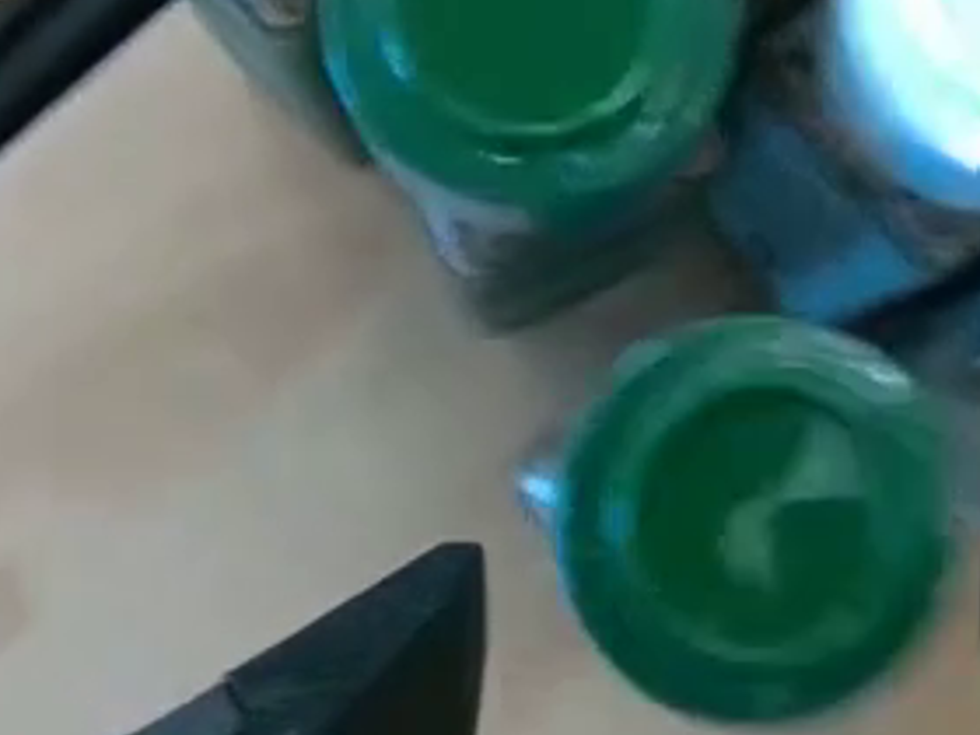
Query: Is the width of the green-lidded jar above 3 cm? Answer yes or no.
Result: Yes
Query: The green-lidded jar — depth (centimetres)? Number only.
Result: 11.9
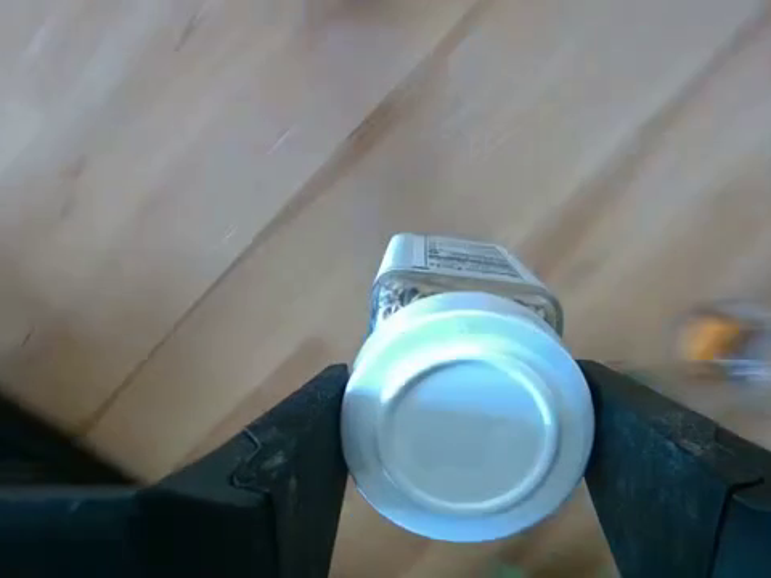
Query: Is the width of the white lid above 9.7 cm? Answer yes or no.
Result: No
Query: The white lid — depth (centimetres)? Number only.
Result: 8.8
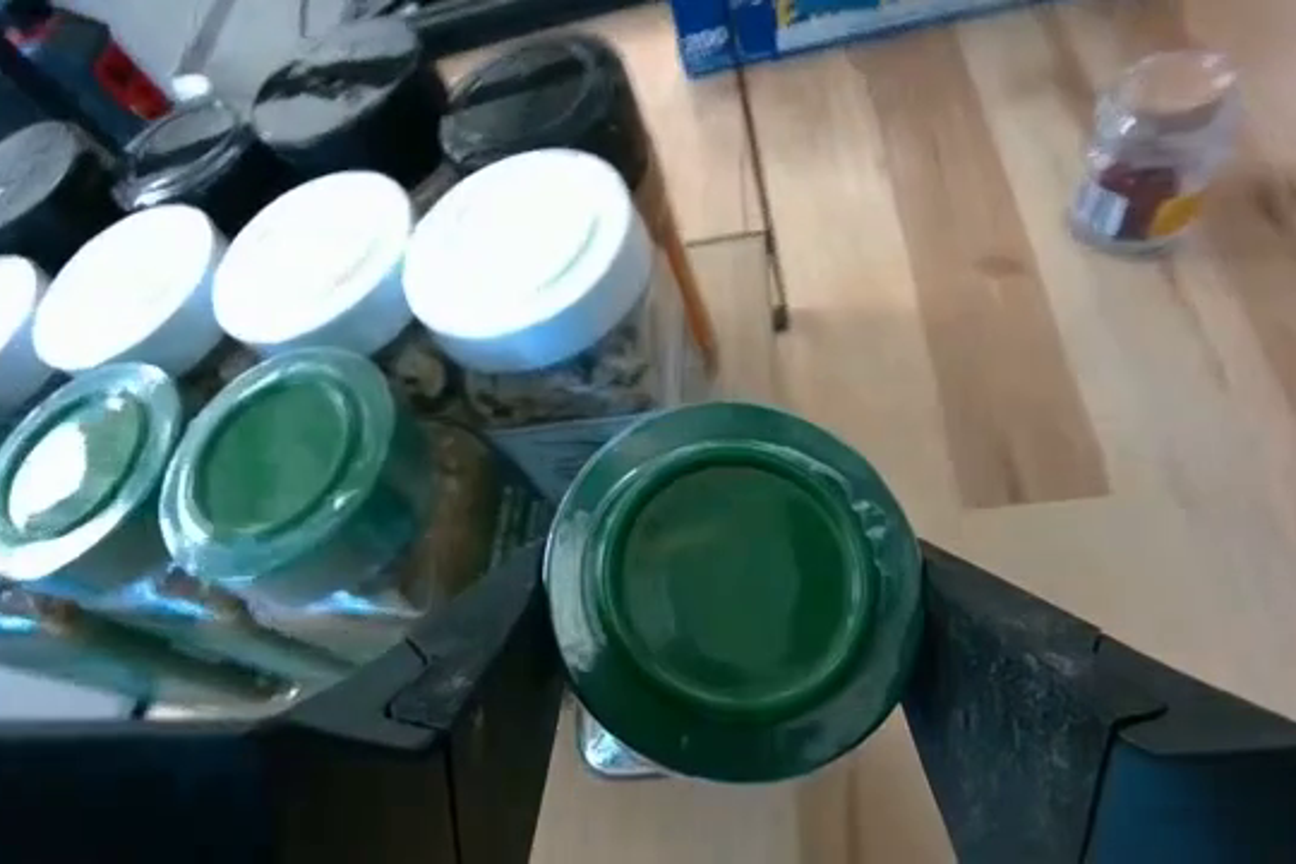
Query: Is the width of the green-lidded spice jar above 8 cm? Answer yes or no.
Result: No
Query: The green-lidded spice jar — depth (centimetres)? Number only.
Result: 8.5
